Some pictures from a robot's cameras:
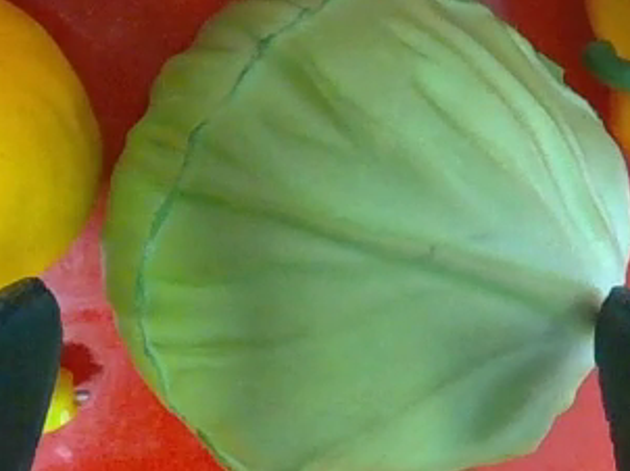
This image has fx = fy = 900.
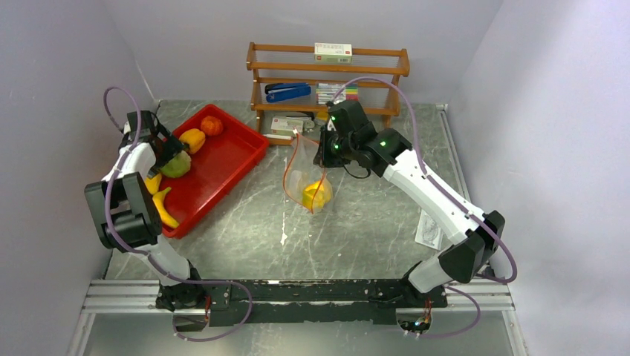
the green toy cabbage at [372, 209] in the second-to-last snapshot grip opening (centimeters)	8.8
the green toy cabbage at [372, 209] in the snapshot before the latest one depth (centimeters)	13.4
